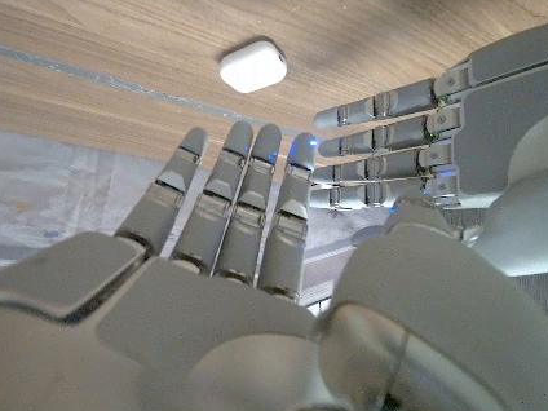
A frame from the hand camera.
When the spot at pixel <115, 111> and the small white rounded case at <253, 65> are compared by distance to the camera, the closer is the small white rounded case at <253, 65>.
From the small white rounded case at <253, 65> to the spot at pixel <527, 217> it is 212 millimeters.
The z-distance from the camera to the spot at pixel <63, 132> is 448 millimeters.
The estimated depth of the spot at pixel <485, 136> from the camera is 177 millimeters.
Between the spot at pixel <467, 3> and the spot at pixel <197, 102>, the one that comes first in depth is the spot at pixel <467, 3>.
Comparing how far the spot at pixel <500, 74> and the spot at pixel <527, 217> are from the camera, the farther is the spot at pixel <500, 74>.
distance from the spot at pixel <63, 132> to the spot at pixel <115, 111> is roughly 149 millimeters
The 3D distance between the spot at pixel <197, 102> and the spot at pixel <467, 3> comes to 268 millimeters.
